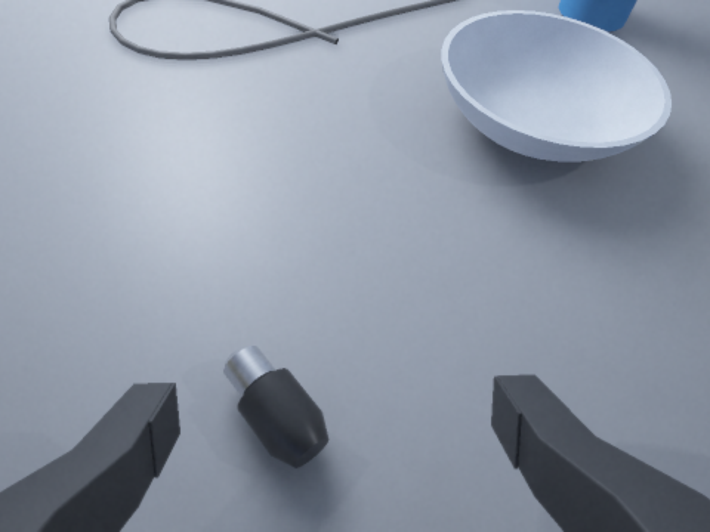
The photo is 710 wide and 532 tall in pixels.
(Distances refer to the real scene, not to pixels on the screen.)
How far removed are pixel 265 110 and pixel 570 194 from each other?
0.467ft

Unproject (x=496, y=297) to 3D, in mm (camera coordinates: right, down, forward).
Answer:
(52, 12, 201)

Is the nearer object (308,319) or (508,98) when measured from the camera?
(308,319)

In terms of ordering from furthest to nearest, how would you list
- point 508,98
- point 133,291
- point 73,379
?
point 508,98 > point 133,291 > point 73,379

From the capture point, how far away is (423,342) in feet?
0.613

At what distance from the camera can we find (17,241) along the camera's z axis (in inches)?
7.63

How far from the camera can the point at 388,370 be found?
0.587ft

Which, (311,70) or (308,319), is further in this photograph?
(311,70)

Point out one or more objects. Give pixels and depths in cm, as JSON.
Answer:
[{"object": "bowl", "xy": [553, 86], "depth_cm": 27.9}, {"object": "plug", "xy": [277, 407], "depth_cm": 14.8}]

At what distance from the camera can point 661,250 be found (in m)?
0.224

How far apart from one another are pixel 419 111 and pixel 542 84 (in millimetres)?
69

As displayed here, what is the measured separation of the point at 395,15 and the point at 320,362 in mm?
227

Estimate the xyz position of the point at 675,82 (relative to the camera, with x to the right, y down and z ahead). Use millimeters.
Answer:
(176, -101, 302)

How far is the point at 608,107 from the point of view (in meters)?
0.265

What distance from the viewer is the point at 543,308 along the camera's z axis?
0.201 m

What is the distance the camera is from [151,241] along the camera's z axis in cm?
20.0

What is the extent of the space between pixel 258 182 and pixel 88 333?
88 millimetres

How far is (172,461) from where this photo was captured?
154 mm
